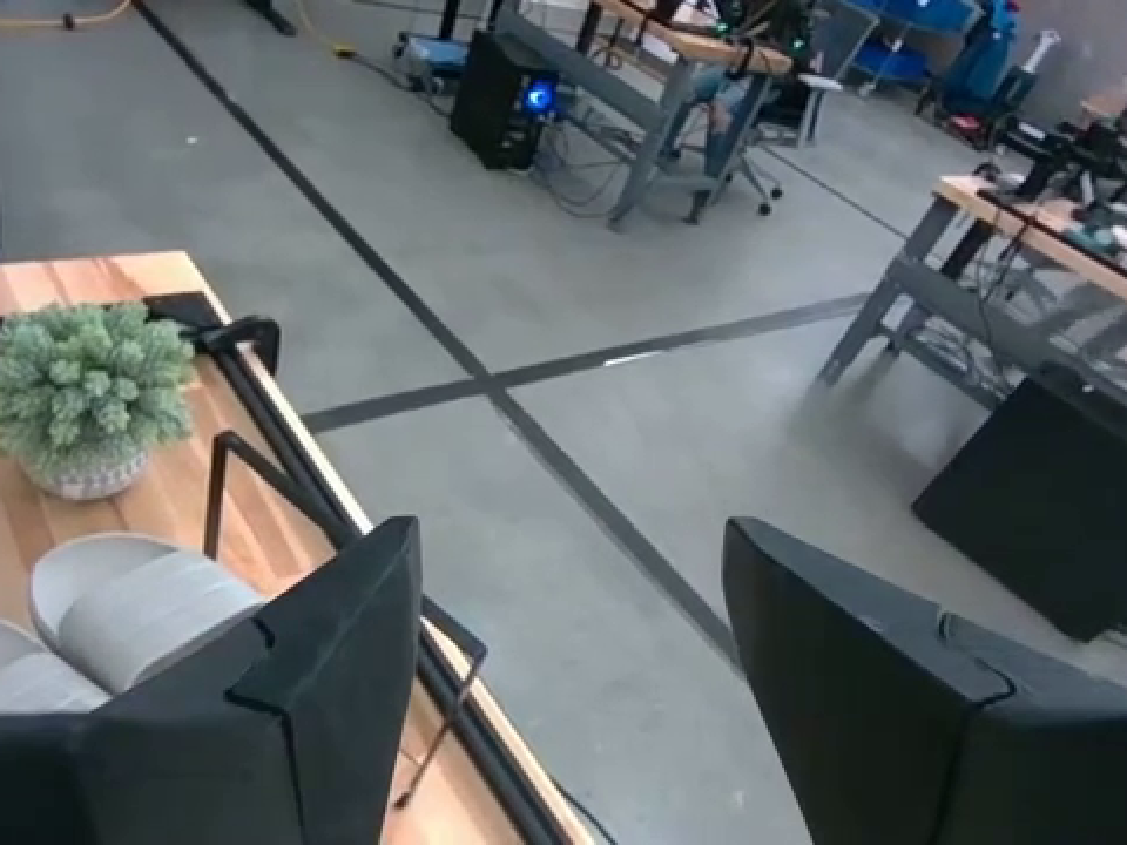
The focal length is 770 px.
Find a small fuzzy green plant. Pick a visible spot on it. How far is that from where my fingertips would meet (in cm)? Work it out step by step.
Where the fingertips would meet: at (593, 548), depth: about 10.9 cm
Small fuzzy green plant: at (83, 379), depth: about 52.5 cm
Ahead = object depth - fingertip depth = 52.5 - 10.9 = 41.6 cm
Right of the fingertips: about -31.1 cm
Down from the fingertips: about -4.6 cm
Straight-line distance = sqrt(ahead^2 + right^2 + down^2) = sqrt(41.6^2 + (-31.1)^2 + (-4.6)^2) = 52.1 cm
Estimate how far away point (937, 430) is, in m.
2.99
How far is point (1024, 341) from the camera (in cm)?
243.2
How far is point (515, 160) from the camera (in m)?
3.79
